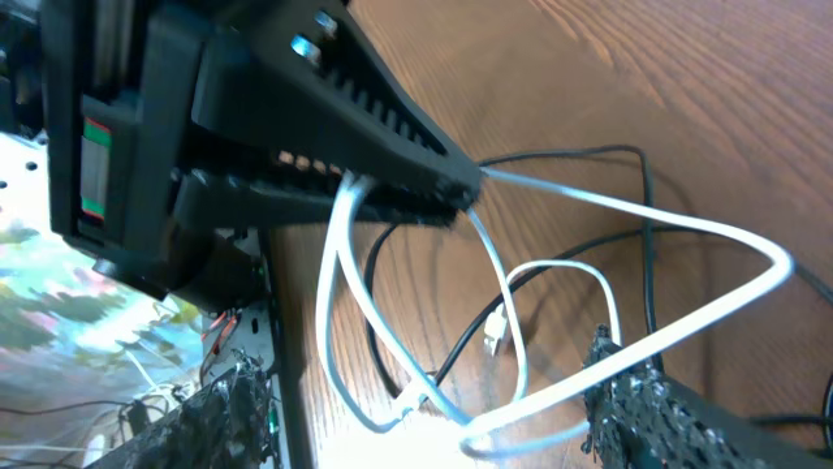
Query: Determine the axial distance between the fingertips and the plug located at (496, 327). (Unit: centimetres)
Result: 18.2cm
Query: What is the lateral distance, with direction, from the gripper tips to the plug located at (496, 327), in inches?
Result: 2.4in right
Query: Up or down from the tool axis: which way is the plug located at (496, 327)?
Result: down
